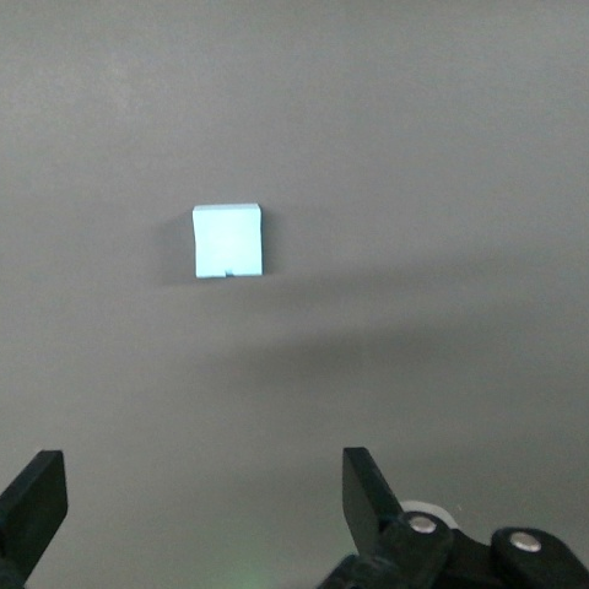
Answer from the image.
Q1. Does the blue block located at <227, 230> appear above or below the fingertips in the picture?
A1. above

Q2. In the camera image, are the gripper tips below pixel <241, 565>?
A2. no

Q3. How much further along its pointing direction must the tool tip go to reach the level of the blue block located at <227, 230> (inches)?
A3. 10.9 in

